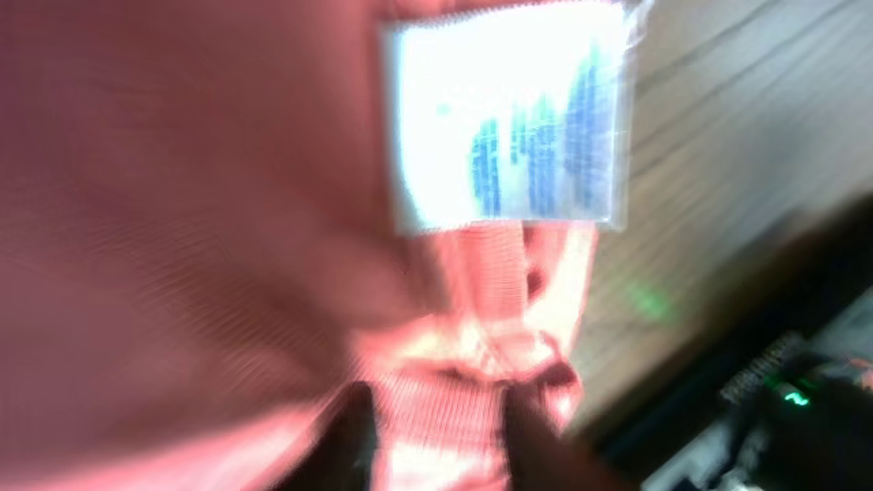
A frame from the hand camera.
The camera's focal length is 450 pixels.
From what the wrist cam shows, up or down to be dead-on the fabric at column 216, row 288?
up
In order to align with the fabric, should the arm translate left or right?
left
Estimate the distance from the camera to the fabric. In cm, please.
10.6
